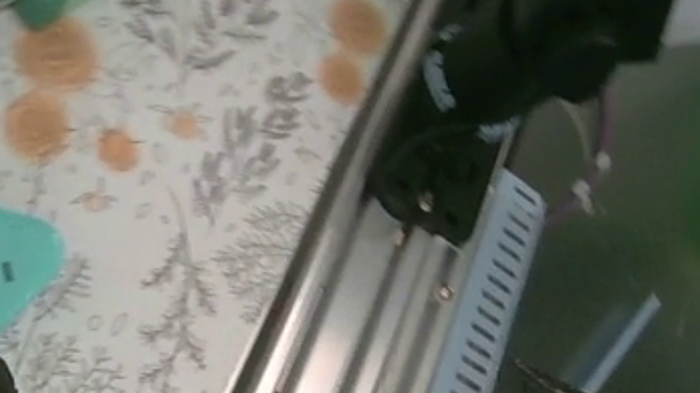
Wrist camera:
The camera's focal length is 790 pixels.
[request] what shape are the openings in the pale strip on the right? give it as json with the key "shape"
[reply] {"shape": "elongated slots"}
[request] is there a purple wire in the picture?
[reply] yes, there's a purple wire near the upper right.
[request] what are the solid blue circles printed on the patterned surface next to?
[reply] the printed circles are orange, not blue; they're near grey leafy sprigs
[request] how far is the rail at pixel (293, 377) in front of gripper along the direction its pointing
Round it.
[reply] 13 centimetres.
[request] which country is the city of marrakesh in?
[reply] marrakesh is in morocco.
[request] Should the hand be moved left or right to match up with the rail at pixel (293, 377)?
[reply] Right.
